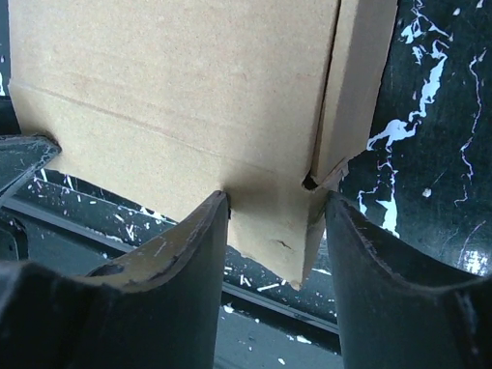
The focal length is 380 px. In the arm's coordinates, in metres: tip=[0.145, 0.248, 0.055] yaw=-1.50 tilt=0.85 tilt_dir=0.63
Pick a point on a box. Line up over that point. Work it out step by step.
Box: at (184, 45)
Where the gripper would land: (278, 204)
Offset right in the picture: about -0.031 m
Offset up in the picture: about 0.060 m
Picture right, in the arm's axes = (cos(yaw), sin(yaw)) = (cos(-1.50), sin(-1.50)) = (0.071, -0.997)
Picture up, in the arm's axes = (-sin(yaw), cos(yaw)) = (0.997, 0.071)
Move = offset right * picture right + offset up * picture up = -0.031 * (0.071, -0.997) + 0.060 * (0.997, 0.071) = (0.058, 0.035) m
Target = tip + move = (0.145, 0.248) + (0.058, 0.035) = (0.203, 0.283) m
Distance to move = sqrt(0.058^2 + 0.035^2) = 0.068 m
Lined up before the move (within 0.02 m)? 0.068 >= 0.02, so no
